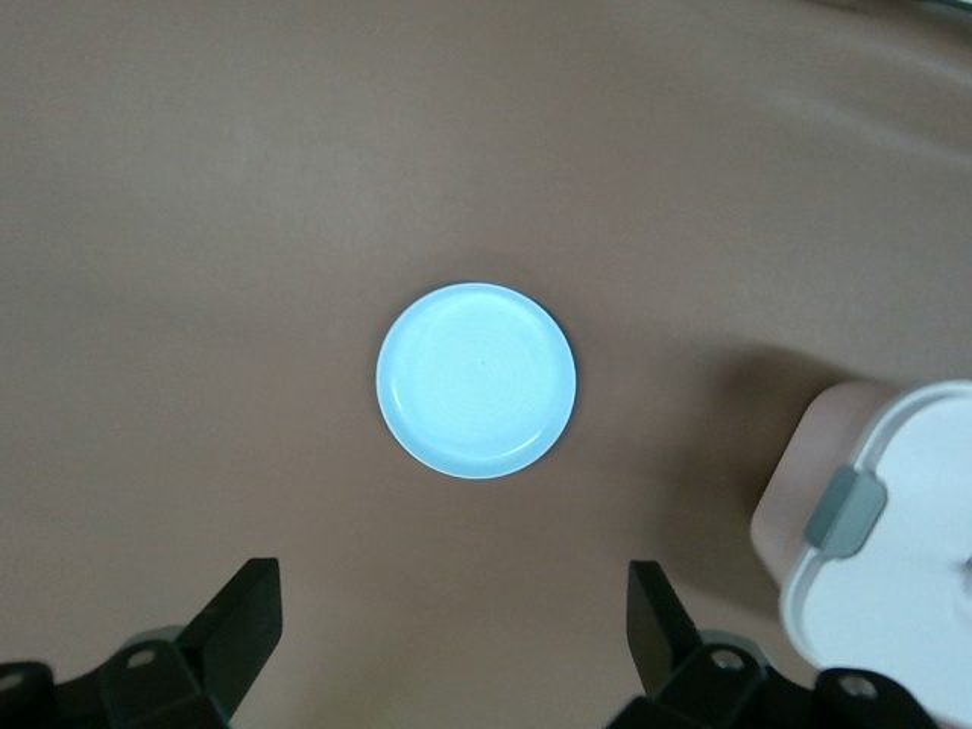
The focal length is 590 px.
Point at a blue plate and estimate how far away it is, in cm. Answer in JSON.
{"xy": [476, 381], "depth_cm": 56.4}
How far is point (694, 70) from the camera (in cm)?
51.3
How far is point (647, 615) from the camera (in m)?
0.131
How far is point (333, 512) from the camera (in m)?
0.600
